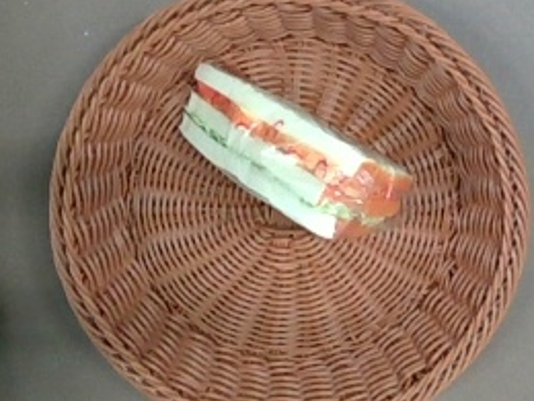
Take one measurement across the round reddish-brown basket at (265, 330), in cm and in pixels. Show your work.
Actual size ≈ 29.0 cm
Edges: (52, 208), (528, 208)
Apparent size = 528 - 52 = 476 px
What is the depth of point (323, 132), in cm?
42.4
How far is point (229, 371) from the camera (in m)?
0.537
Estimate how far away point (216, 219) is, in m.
0.525
